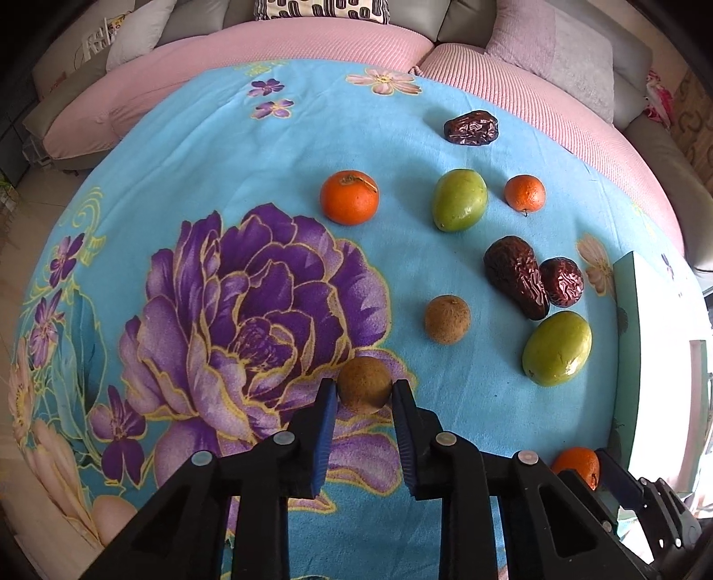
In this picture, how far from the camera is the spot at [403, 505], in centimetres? Approximately 11.1 cm.
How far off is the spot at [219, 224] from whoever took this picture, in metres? Estimated at 0.150 m.
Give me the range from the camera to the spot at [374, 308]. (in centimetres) About 14.3 cm from the camera.
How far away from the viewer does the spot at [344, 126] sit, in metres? Looks like 0.195 m.
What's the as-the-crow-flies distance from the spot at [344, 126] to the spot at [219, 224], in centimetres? Somewhere around 13.7 cm.
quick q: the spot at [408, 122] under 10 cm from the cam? no
